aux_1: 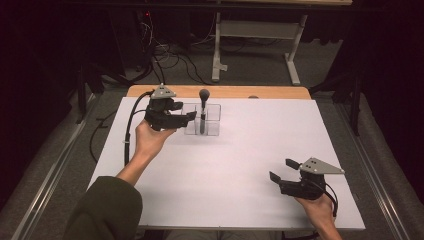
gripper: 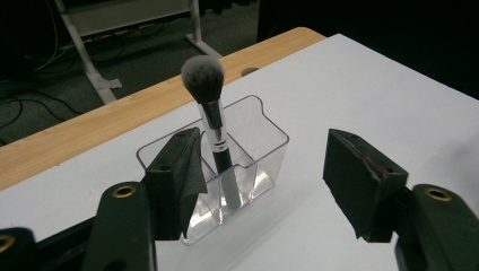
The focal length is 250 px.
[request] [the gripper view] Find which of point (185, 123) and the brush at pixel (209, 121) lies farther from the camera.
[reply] point (185, 123)
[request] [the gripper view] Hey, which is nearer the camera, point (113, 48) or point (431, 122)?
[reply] point (431, 122)
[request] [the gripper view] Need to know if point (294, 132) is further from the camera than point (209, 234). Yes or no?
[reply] yes
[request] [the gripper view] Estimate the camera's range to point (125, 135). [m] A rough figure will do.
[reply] 0.34 m
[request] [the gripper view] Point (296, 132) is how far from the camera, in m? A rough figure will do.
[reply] 0.36 m
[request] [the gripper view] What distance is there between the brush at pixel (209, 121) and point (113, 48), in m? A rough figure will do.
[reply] 1.85 m
